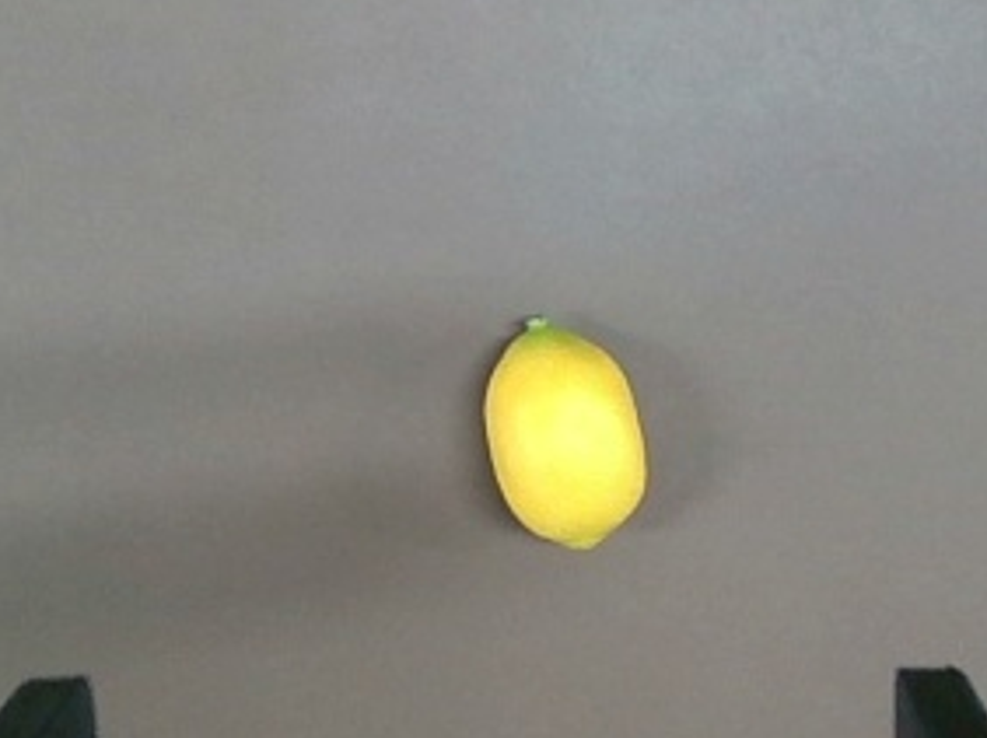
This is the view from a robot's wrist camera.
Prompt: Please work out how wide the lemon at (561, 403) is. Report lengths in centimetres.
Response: 6.0 cm.

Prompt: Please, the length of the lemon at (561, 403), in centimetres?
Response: 8.9 cm.

